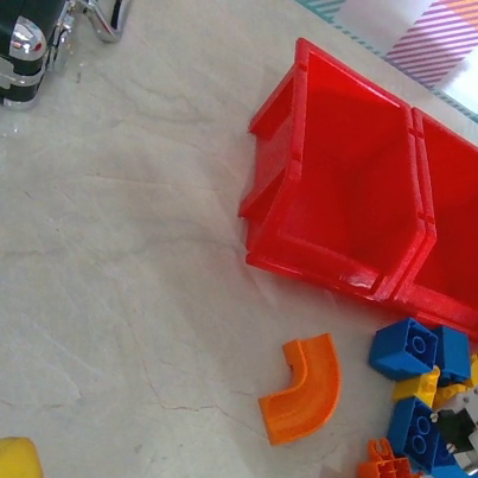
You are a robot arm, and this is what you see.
> Tell me which way the blue brick at (402, 350) should move sideways to be centred in the frame.
[A] right
[B] left
B
> Can you tell me if the curved orange lego at (294, 412) is right or left of the blue brick at (402, 350) in this shot?
[A] left
[B] right
A
> To place the blue brick at (402, 350) at the red plastic bin at (337, 210), would a person move it down or up in the picture?
[A] down
[B] up
B
